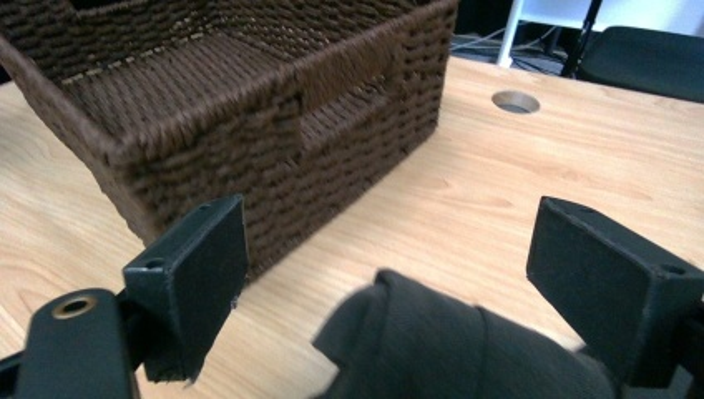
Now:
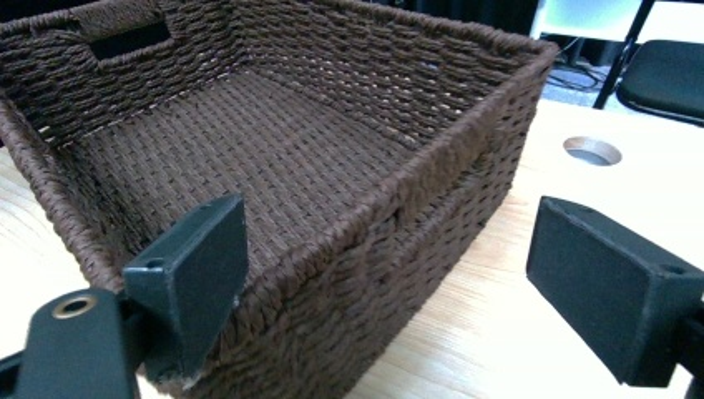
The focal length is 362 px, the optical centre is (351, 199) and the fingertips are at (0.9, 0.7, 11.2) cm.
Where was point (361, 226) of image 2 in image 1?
[262, 92]
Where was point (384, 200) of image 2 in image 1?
[282, 78]
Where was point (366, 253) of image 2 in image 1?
[271, 121]
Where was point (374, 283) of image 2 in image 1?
[287, 160]
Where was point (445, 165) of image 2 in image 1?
[342, 68]
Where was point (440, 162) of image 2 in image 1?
[336, 63]
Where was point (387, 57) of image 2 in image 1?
[335, 12]
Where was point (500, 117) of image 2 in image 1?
[399, 43]
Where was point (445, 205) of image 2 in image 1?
[356, 113]
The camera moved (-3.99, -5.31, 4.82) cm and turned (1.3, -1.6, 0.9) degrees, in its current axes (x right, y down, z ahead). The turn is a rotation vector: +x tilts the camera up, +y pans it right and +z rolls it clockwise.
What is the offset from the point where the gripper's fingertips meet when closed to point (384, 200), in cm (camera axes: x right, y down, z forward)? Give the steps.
Same point in image 1: (282, 78)
Lens distortion: small
Without the rotation = (282, 78) rotated by (-1.3, 1.6, -0.9) degrees = (291, 89)
Parallax in y = 89 - 200 = -111 px
Pixels from centre = 89 - 199 = -110 px
Depth = (focal length * move down - pixels from centre * move ahead) / parallax = (362 * (-5.31) - (-110) * 4.82) / (-111) = (-1922.22 - (-530.2)) / (-111) = -1392.02 / (-111) = 12.5 cm
Right of the camera = (x - centre x) * depth / focal length = (384 - 351) * 12.5 / 362 = 1.1 cm
Down from the camera = (y - centre y) * depth / focal length = (200 - 199) * 12.5 / 362 = 0.0 cm
Offset = (right, down, depth) - fingertips = (1.1, 0.0, 12.5) - (0.9, 0.7, 11.2) = (0.2, -0.7, 1.3) cm
Between the fingers? maybe
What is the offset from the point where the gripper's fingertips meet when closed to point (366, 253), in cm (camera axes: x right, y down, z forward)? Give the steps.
Same point in image 1: (271, 121)
Lens distortion: small
Without the rotation = (271, 121) rotated by (-1.3, 1.6, -0.9) degrees = (281, 131)
Parallax in y = 131 - 253 = -122 px
Pixels from centre = 131 - 199 = -68 px
Depth = (focal length * move down - pixels from centre * move ahead) / parallax = (362 * (-5.31) - (-68) * 4.82) / (-122) = (-1922.22 - (-327.76)) / (-122) = -1594.46 / (-122) = 13.1 cm
Right of the camera = (x - centre x) * depth / focal length = (366 - 351) * 13.1 / 362 = 0.5 cm
Down from the camera = (y - centre y) * depth / focal length = (253 - 199) * 13.1 / 362 = 2.0 cm
Offset = (right, down, depth) - fingertips = (0.5, 2.0, 13.1) - (0.9, 0.7, 11.2) = (-0.4, 1.3, 1.9) cm
Between the fingers? maybe
